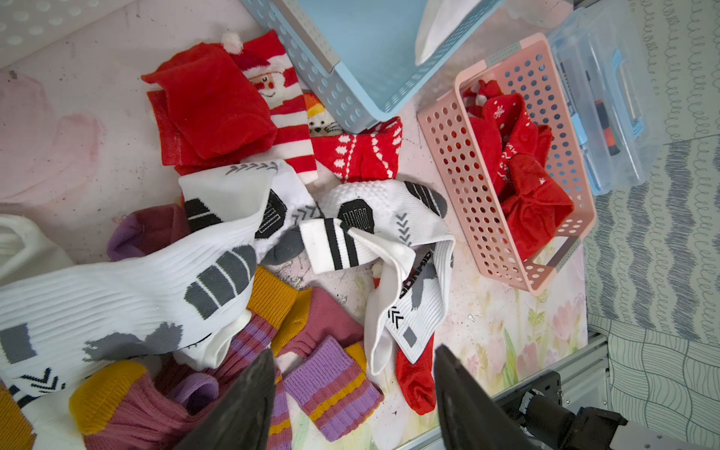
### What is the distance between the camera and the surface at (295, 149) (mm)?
258 millimeters.

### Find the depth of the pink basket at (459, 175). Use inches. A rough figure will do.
14 inches.

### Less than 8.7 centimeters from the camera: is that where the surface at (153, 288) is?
No.

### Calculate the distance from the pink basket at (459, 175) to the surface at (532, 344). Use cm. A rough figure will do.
36 centimeters.

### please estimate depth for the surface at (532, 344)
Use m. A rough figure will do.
0.47 meters.

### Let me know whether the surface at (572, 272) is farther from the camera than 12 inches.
Yes.

